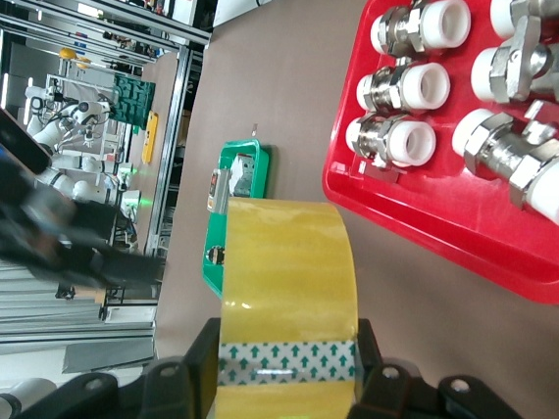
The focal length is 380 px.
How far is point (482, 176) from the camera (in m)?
0.293
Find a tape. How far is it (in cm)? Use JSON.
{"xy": [288, 327], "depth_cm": 13.6}
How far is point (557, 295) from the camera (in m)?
0.234
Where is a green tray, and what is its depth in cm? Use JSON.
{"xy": [247, 146], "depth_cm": 78.7}
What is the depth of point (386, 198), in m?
0.422
